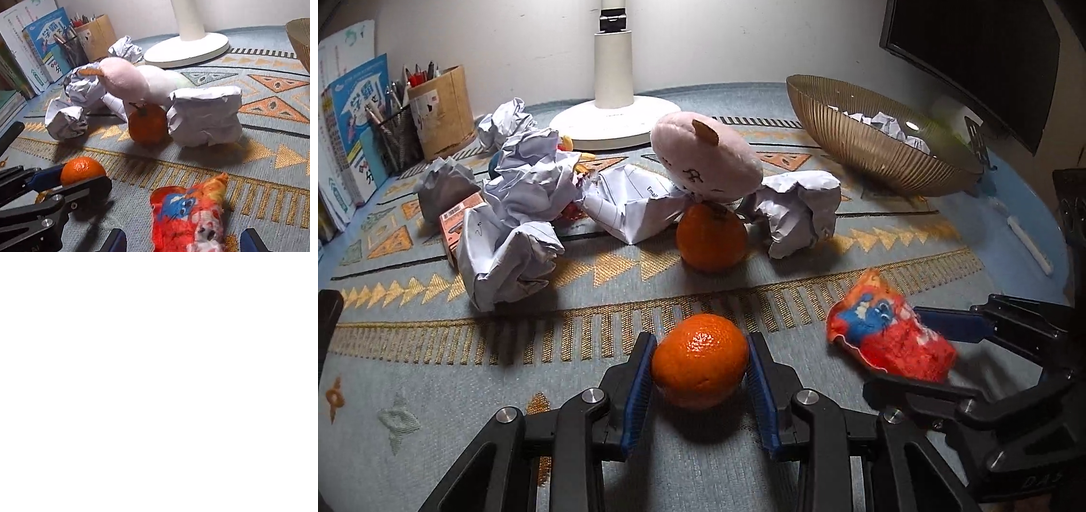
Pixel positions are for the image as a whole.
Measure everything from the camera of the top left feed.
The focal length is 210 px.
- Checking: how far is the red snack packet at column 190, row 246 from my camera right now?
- about 9.1 centimeters
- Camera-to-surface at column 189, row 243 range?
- about 9.3 centimeters
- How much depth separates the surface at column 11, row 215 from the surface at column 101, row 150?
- about 12.7 centimeters
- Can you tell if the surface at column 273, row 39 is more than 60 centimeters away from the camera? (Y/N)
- N
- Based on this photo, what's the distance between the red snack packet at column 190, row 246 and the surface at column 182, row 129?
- about 9.3 centimeters
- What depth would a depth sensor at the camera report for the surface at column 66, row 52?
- about 58.5 centimeters
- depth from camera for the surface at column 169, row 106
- about 19.2 centimeters
